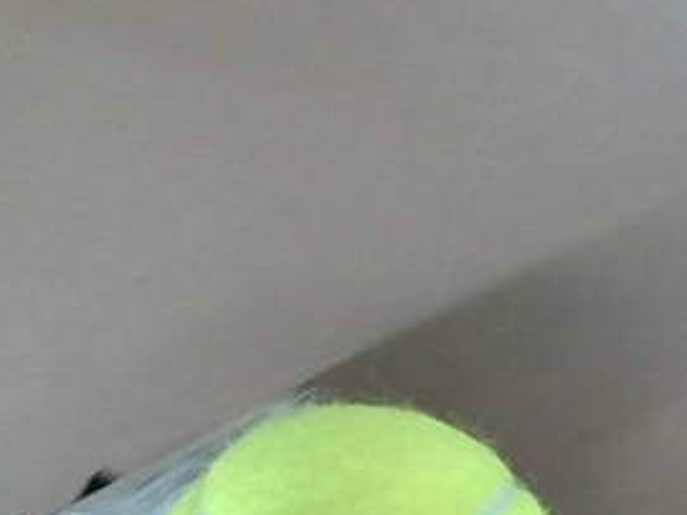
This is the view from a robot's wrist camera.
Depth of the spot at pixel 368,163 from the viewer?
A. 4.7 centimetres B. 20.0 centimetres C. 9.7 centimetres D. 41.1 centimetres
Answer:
D
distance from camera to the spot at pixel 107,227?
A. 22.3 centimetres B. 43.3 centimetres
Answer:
B
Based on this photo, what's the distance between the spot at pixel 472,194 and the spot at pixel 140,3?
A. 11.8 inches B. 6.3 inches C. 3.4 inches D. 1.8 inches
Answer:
B
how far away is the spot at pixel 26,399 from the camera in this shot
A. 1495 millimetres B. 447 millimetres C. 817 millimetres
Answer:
B
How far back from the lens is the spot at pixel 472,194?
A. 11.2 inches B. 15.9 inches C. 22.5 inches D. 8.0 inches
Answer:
B
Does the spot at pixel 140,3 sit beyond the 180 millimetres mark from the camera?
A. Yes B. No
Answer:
A
